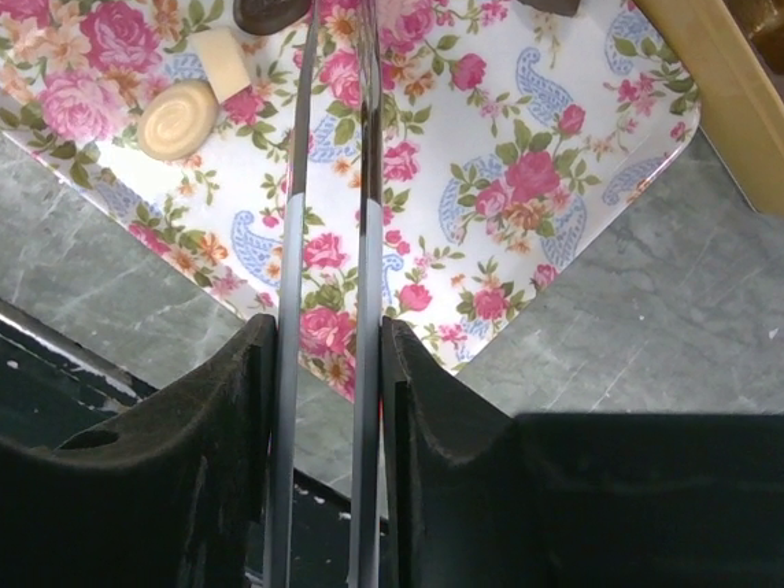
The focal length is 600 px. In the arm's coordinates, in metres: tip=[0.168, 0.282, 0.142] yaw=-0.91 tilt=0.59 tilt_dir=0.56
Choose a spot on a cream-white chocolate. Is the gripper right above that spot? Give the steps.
Cream-white chocolate: pixel (177, 121)
Going straight down, the gripper lands at: (326, 218)
Offset right in the picture ~ -0.060 m
Offset up in the picture ~ 0.045 m
Picture right, in the arm's axes = (cos(yaw), sin(yaw)) = (cos(-0.91), sin(-0.91)) = (0.614, -0.790)
Picture up, in the arm's axes = (-sin(yaw), cos(yaw)) = (0.790, 0.614)
Move = offset right * picture right + offset up * picture up = -0.060 * (0.614, -0.790) + 0.045 * (0.790, 0.614) = (-0.001, 0.075) m
Goal = tip + move = (0.168, 0.282) + (-0.001, 0.075) = (0.167, 0.357) m
Length of the move = sqrt((-0.001)**2 + 0.075**2) = 0.075 m
Lined up (within 0.02 m)? 0.075 >= 0.02, so no
